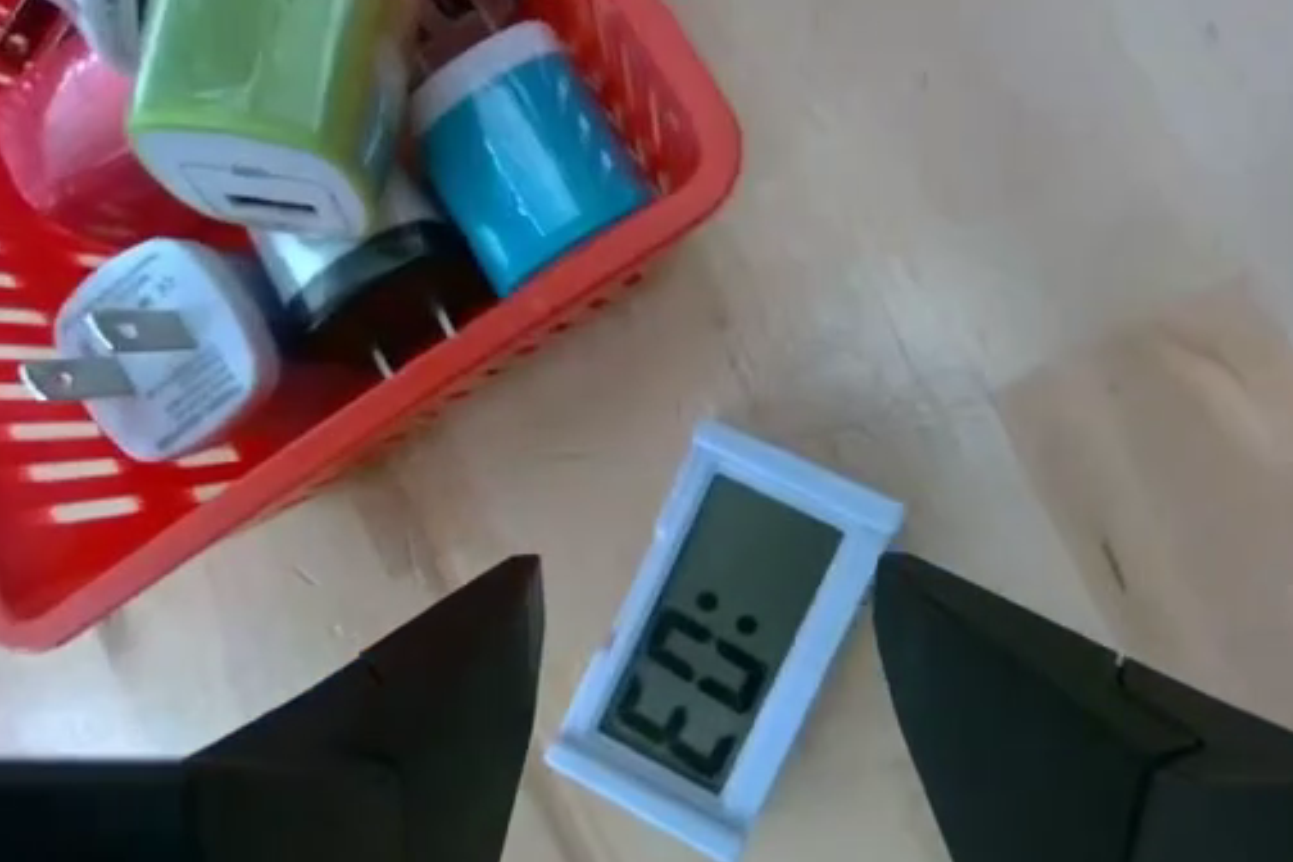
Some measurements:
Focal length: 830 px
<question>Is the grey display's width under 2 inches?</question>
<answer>Yes</answer>
